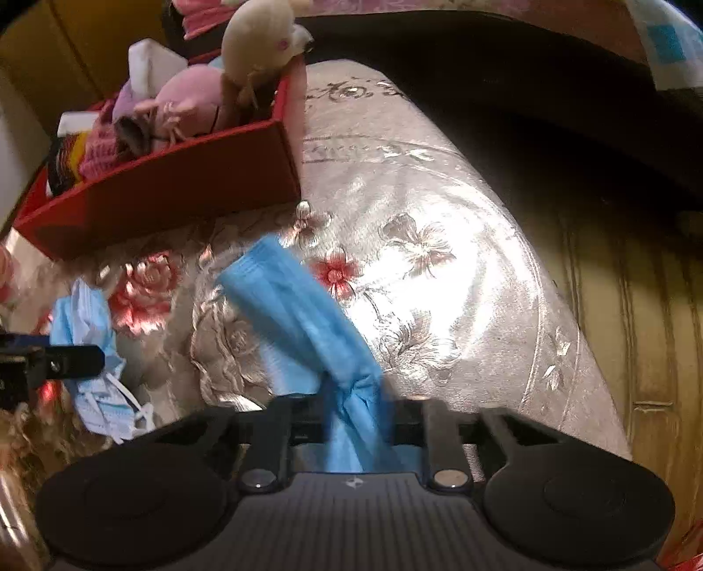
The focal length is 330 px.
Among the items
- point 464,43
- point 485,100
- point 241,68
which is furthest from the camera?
point 485,100

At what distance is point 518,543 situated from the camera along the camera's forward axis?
1.44 inches

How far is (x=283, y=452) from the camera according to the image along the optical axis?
0.215 feet

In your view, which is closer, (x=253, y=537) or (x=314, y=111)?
(x=253, y=537)

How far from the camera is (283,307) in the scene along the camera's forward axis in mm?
140

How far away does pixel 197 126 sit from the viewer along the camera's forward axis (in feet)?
0.588

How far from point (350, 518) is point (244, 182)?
201 millimetres

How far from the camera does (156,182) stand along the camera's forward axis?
17.8 centimetres

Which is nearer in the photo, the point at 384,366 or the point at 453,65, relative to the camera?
the point at 384,366

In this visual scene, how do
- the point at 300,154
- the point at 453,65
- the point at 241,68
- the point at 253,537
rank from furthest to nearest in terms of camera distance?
1. the point at 453,65
2. the point at 300,154
3. the point at 241,68
4. the point at 253,537

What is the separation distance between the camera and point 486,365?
0.546 feet

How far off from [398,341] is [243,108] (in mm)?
192

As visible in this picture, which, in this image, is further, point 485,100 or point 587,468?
point 485,100

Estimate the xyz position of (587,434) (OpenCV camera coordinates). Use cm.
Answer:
(13.8, 7.6, 14.6)

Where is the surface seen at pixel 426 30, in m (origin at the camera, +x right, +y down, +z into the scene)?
(0.093, -0.352, 0.300)

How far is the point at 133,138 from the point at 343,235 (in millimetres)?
173

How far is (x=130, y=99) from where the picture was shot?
0.542 feet

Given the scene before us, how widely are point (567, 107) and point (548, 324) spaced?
15.54 inches

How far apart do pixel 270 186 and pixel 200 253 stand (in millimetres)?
68

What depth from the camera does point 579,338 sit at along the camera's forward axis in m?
0.166

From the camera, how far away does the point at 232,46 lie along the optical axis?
6.10 inches

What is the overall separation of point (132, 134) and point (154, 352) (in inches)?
6.14

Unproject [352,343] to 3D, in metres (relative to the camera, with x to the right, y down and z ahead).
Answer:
(-0.001, 0.016, 0.137)
